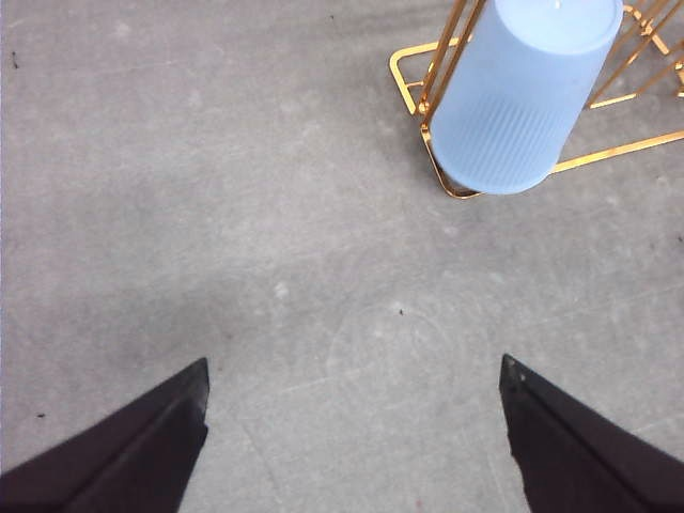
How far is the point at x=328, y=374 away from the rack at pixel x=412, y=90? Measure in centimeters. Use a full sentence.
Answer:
The estimated distance from the rack at pixel x=412, y=90 to the point at x=328, y=374 is 22.5 centimeters.
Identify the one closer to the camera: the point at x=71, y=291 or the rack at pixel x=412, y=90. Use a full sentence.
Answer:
Comparing the point at x=71, y=291 with the rack at pixel x=412, y=90, the nearer to the camera is the point at x=71, y=291.
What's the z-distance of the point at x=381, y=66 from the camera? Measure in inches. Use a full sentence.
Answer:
Along the camera's viewing axis, the point at x=381, y=66 is 15.1 inches out.
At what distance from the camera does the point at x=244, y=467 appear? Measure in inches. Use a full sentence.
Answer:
The z-distance from the camera to the point at x=244, y=467 is 11.1 inches.
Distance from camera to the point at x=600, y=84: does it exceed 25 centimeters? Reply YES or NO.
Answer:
YES
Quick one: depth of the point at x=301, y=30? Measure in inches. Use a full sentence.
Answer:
The z-distance from the camera to the point at x=301, y=30 is 15.3 inches.
